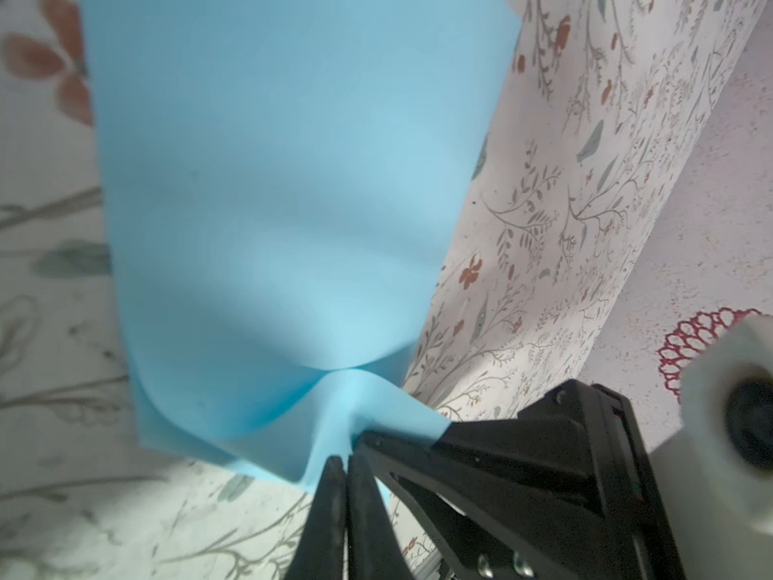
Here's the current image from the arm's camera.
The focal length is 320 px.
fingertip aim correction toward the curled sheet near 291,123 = left 1.1 centimeters, up 8.6 centimeters
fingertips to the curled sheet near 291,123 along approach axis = 1.6 centimeters
